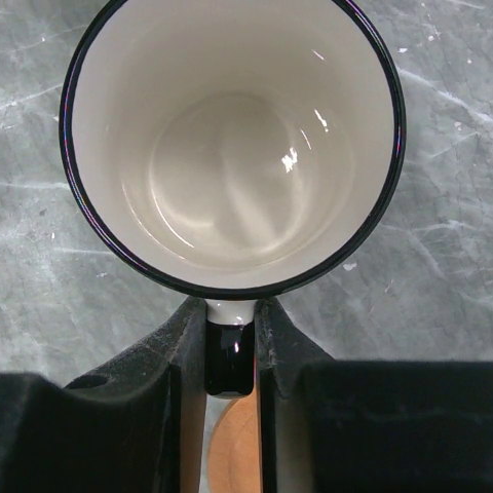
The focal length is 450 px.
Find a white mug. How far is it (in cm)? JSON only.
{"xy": [233, 107], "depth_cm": 18.2}
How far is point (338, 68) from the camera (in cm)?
13.0
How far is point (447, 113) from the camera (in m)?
0.222
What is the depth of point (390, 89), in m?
0.116
